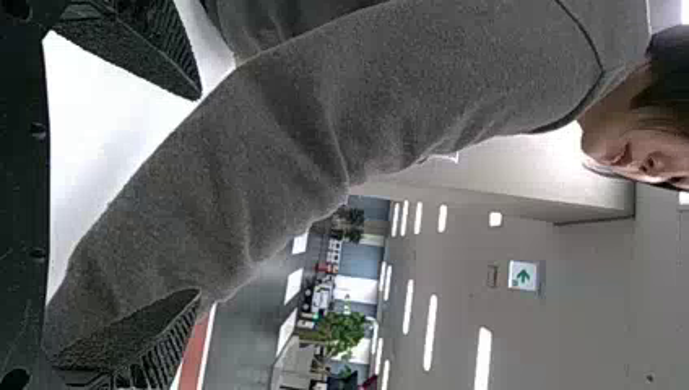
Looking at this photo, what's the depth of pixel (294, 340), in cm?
786.4 centimeters

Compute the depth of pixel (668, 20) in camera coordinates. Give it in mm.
2048 millimeters

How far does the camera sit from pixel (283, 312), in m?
6.423 meters

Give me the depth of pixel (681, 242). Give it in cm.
176.0 centimeters

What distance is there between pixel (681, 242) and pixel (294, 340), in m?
7.380 meters

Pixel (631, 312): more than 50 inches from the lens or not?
yes

